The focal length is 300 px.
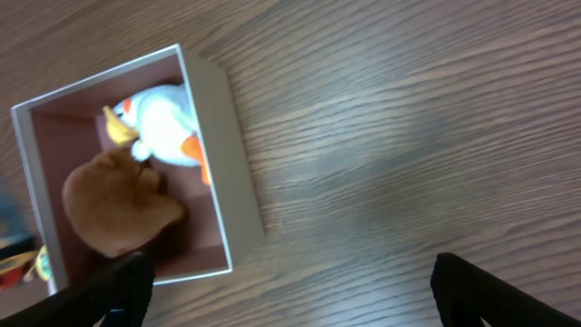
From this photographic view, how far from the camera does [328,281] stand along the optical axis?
0.312 m

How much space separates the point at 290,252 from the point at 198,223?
0.363ft

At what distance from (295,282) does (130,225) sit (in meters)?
0.179

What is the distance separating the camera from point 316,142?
307 millimetres

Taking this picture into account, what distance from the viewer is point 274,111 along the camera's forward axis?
0.316 m

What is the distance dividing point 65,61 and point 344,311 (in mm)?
456

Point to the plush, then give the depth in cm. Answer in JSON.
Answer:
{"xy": [118, 205], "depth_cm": 28.5}

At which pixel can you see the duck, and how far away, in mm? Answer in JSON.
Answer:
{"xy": [163, 123], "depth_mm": 264}

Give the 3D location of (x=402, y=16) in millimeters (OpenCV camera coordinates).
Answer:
(110, -139, 281)

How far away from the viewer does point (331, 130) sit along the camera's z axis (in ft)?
0.993

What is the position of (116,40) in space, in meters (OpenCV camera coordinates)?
(-0.210, -0.149, 0.358)

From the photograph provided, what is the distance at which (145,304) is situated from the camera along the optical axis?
0.094 meters

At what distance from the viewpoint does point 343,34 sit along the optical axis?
29.4 centimetres

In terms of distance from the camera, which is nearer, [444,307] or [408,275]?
[444,307]

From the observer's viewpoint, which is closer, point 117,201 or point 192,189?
point 117,201

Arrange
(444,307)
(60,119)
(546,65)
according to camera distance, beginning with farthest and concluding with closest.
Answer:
(60,119), (546,65), (444,307)

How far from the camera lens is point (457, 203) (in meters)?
0.278

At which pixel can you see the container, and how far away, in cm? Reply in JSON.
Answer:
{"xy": [231, 163], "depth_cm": 28.1}

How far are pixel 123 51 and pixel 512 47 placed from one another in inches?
16.27

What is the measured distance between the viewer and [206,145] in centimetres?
23.8
